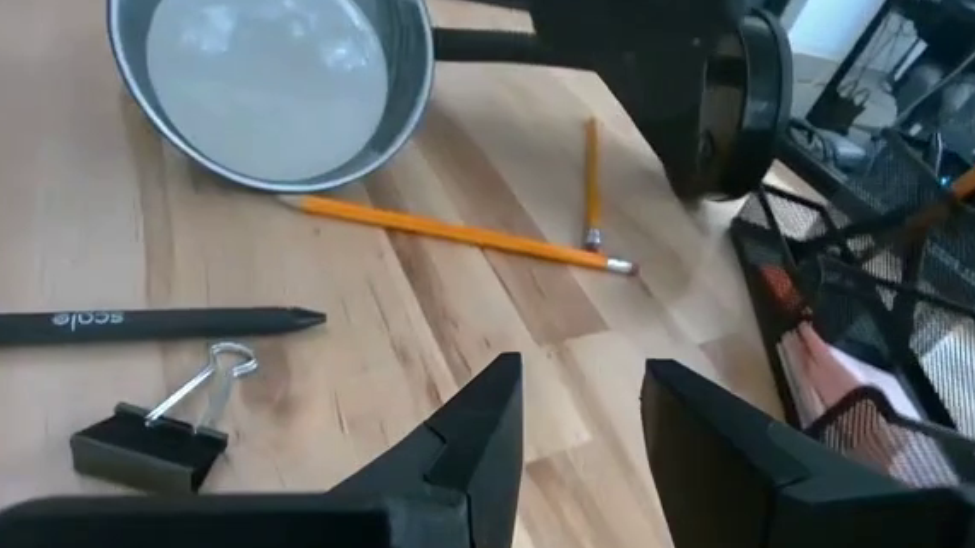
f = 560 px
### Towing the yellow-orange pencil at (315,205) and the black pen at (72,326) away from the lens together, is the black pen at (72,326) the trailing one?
yes

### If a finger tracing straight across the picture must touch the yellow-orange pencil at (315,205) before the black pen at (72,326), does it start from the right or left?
right

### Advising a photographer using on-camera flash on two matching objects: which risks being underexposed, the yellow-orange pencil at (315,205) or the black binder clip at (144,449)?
the yellow-orange pencil

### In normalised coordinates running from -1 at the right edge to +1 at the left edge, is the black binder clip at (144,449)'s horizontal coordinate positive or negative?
positive

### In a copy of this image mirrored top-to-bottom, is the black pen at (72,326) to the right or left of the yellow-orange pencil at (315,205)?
left

